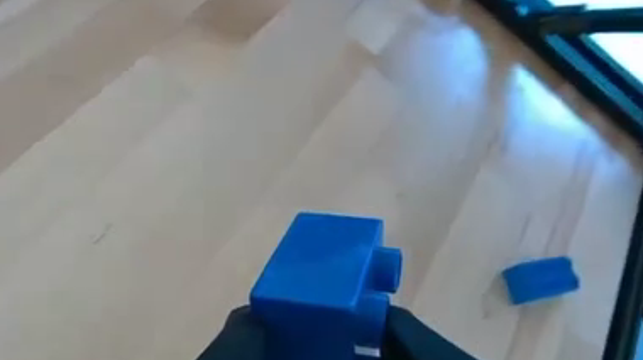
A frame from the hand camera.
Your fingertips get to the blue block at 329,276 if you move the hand 0.1 inches right, 0.5 inches up and 0.2 inches forward.
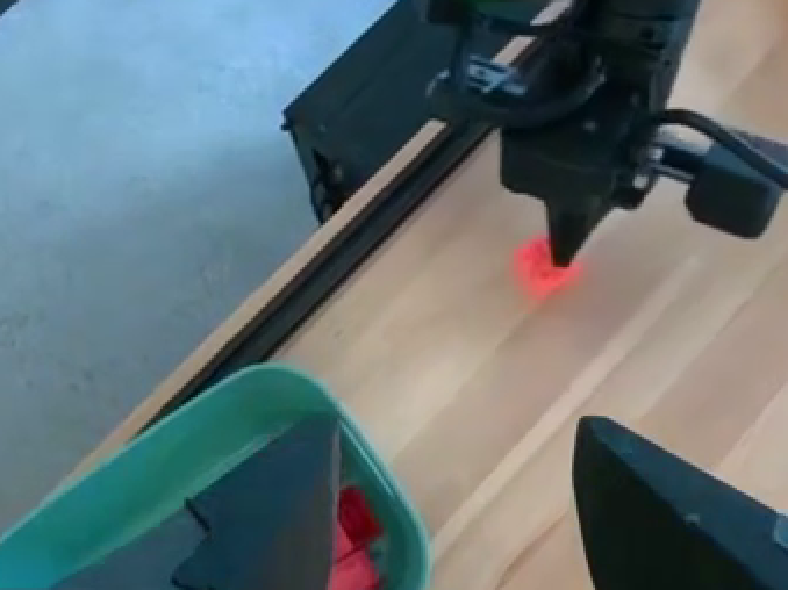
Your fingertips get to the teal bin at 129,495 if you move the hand 6.1 inches left, 7.0 inches down and 10.3 inches forward.
